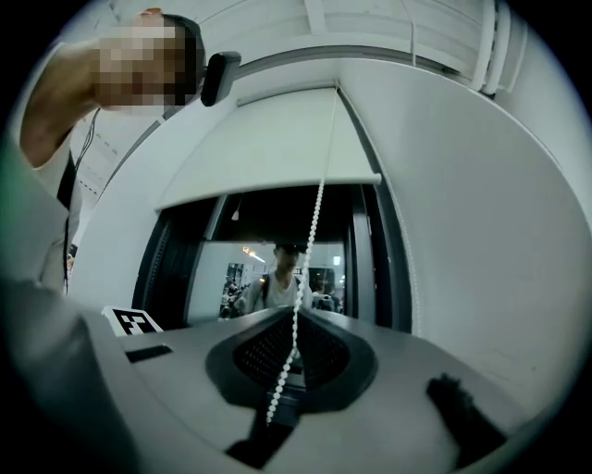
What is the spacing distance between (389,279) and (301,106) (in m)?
0.760

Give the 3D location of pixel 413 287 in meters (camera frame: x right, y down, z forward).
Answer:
(0.181, 0.080, 0.174)

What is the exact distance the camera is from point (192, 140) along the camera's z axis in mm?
506

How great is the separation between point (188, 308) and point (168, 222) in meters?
0.373

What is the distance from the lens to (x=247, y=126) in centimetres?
50.4

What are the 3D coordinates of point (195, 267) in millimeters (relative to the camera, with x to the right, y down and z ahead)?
(-460, 139, 541)

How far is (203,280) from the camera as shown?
555 millimetres

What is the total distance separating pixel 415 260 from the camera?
0.176 meters

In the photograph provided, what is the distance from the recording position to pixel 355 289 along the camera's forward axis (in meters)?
0.244

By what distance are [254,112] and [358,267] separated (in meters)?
0.877

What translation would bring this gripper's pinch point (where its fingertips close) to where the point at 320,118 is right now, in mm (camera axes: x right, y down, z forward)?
(92, -487, 316)

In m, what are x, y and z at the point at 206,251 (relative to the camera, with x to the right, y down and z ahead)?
(-0.428, 0.071, 0.589)

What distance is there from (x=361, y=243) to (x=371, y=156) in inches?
9.51

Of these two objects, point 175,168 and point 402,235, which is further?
point 175,168

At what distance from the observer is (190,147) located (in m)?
0.501

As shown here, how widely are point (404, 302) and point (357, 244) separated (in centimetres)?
13.4

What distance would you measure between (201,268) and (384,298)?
69.5 centimetres

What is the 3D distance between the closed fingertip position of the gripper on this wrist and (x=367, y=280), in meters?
0.190

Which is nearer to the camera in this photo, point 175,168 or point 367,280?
point 367,280

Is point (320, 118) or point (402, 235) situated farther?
point (320, 118)

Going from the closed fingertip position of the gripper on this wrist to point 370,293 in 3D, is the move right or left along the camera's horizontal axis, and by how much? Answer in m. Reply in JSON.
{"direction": "right", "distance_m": 0.139}

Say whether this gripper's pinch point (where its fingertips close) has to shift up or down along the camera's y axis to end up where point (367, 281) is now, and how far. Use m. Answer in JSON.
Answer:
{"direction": "down", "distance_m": 0.031}

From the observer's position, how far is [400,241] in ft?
0.706

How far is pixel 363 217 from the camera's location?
289 millimetres

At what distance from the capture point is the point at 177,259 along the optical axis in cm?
45.6
